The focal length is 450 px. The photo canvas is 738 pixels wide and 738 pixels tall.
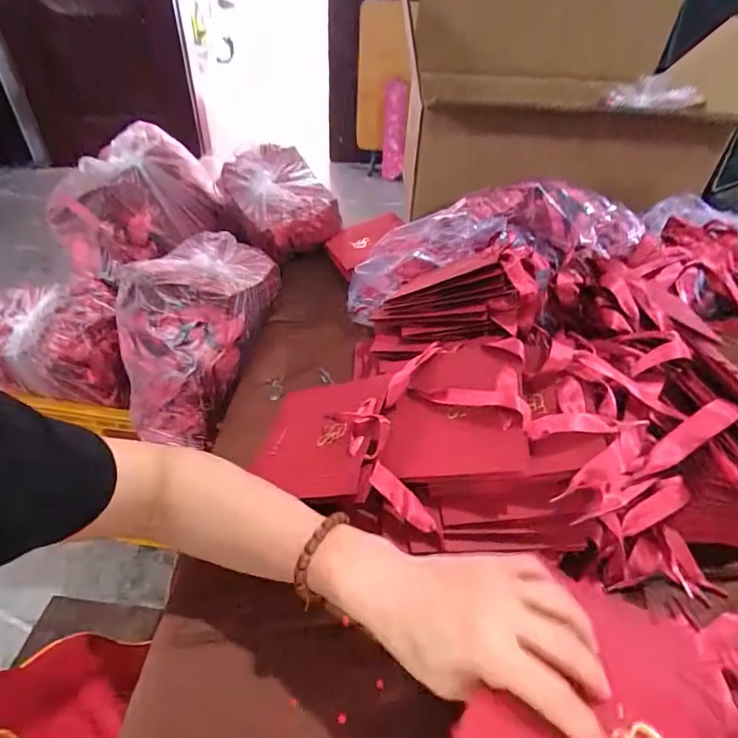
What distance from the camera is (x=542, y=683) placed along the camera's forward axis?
23.0cm

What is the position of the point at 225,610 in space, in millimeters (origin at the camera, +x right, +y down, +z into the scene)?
(-112, 188, 350)

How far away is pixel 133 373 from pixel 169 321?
3.55 inches

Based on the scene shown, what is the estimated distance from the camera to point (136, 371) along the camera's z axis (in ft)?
1.841

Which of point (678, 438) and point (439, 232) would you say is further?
point (439, 232)

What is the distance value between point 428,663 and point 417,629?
0.017 metres

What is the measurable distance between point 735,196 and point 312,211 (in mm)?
1344

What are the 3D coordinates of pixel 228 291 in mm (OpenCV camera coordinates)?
(-175, -96, 556)

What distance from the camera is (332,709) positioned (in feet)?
0.993

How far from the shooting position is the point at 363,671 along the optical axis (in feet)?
1.043

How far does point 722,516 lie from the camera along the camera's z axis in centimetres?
37.5

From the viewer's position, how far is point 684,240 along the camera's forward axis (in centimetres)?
70.4

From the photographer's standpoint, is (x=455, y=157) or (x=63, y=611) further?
(x=455, y=157)

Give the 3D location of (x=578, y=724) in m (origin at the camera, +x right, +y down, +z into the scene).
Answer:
(0.105, 0.178, 0.224)

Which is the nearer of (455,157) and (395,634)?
(395,634)

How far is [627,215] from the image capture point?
668 millimetres

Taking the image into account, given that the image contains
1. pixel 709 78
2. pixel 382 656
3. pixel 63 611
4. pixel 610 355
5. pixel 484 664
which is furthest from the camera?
pixel 709 78

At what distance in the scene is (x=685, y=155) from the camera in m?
0.941

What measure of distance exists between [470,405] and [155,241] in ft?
1.762

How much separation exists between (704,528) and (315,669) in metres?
0.341

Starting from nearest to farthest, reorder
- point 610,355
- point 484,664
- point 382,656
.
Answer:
point 484,664, point 382,656, point 610,355

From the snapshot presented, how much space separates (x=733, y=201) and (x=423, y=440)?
4.958 feet

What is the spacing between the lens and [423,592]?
0.841 ft
